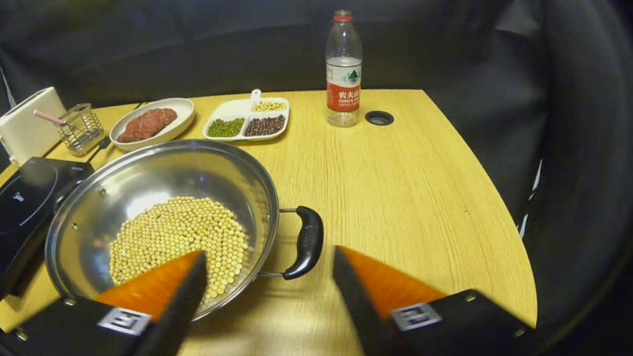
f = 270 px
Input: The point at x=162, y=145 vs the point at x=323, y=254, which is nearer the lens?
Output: The point at x=323, y=254
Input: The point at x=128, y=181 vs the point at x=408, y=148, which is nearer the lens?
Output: The point at x=128, y=181
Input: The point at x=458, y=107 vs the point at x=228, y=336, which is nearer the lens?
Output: The point at x=228, y=336
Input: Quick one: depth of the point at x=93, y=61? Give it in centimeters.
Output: 47.0 cm
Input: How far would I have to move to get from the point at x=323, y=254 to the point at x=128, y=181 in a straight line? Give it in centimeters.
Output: 27.0 cm
